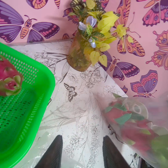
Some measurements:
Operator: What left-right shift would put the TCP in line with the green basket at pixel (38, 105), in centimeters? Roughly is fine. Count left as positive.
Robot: 12
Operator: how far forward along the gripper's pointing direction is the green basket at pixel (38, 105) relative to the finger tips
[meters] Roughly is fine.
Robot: 0.16
